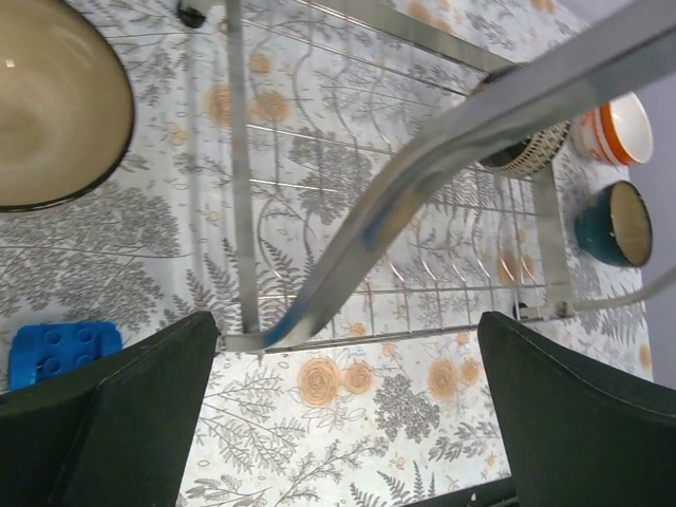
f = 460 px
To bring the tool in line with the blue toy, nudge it left.
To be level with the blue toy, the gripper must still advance 4 cm.
